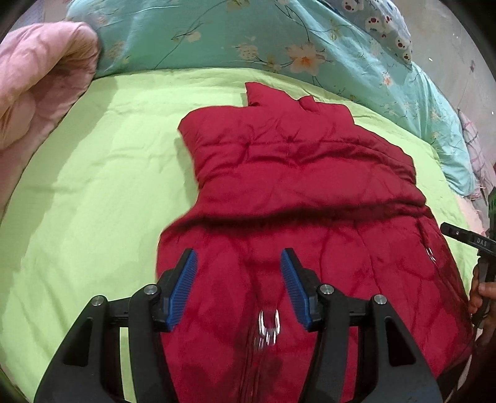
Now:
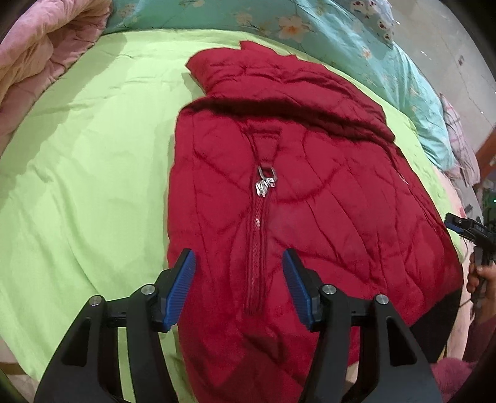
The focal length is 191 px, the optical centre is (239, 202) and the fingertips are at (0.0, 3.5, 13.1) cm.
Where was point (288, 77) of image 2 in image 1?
[306, 156]
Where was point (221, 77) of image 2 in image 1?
[215, 169]
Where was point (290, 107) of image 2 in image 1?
[308, 211]
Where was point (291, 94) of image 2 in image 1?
[310, 192]
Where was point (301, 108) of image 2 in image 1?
[322, 209]
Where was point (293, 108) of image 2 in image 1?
[311, 211]
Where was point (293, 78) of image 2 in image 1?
[312, 156]
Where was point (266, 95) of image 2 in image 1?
[274, 204]
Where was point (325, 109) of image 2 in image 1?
[353, 202]
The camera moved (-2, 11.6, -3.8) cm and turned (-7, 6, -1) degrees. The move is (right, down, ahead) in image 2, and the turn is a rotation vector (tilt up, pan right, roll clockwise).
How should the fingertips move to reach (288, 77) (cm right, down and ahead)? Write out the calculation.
Same point in image 1: (306, 156)
Lens distortion: too large to triangulate
Depth by eye ≈ 24.4 cm
Right of the camera ≈ 7.7 cm
Down from the camera ≈ -19.5 cm
Offset = (right, down, depth) - fingertips = (7.7, -19.5, 24.4) - (0.0, 3.5, 13.1) = (7.7, -23.0, 11.3) cm
Would the fingertips close on that exact spot? no
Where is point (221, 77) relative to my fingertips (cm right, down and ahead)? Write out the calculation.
Same point in image 1: (215, 169)
Lens distortion: too large to triangulate
Depth by eye ≈ 22.5 cm
Right of the camera ≈ -2.4 cm
Down from the camera ≈ -17.5 cm
Offset = (right, down, depth) - fingertips = (-2.4, -17.5, 22.5) - (0.0, 3.5, 13.1) = (-2.4, -21.0, 9.4) cm
Would the fingertips close on that exact spot? no
